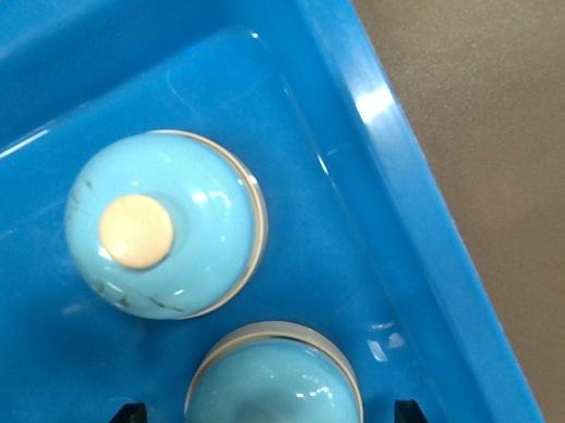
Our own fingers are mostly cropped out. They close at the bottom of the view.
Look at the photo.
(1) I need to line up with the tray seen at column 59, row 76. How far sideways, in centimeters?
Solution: It comes to 6.7 centimeters to the left.
